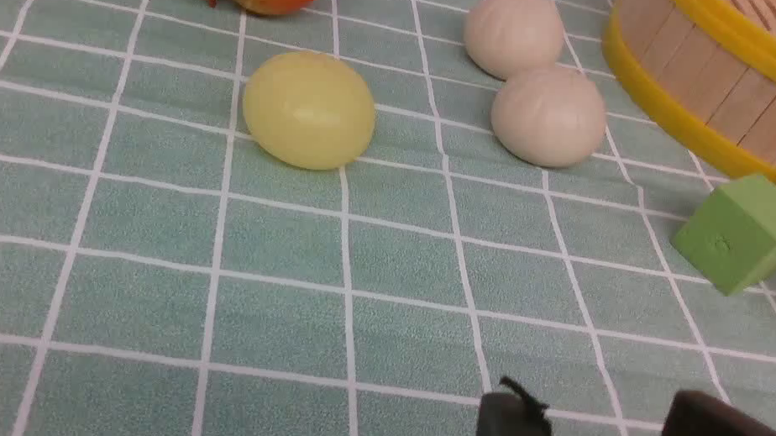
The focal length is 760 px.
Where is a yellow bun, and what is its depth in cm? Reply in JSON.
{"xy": [309, 101], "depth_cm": 28.8}
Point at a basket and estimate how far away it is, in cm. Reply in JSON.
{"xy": [720, 42], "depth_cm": 37.2}
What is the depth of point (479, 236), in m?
0.31
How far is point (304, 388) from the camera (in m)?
0.24
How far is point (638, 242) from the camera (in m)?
0.33
